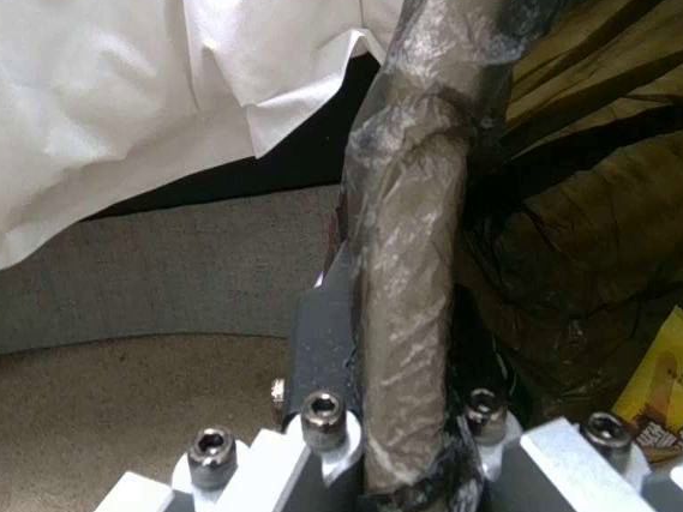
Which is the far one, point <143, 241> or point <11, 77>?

Point <143, 241>

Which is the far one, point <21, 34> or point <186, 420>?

Point <186, 420>

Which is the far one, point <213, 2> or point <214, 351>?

Point <214, 351>

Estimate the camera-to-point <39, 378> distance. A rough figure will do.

0.71 m

